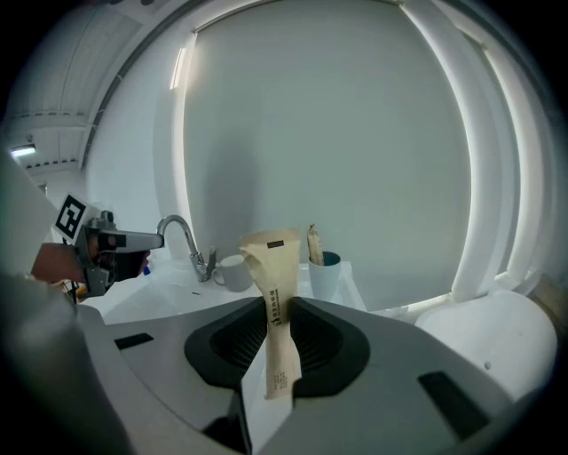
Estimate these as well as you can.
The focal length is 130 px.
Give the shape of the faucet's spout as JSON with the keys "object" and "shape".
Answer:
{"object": "faucet spout", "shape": "curved arch"}
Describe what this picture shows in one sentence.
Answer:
A gripper holds a slim beige paper packet in front of a white counter with a curved metal faucet, a white mug and a cup holding a similar packet, with a large pale blind behind.
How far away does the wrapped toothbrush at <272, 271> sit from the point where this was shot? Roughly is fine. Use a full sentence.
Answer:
The distance from the camera to the wrapped toothbrush at <272, 271> is 9 centimetres.
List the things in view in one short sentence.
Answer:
There is a gripper, two beige paper packets, a faucet, a white mug, a cup, a pale window blind and a black-and-white square marker.
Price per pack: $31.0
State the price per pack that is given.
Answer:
$31.0 per pack
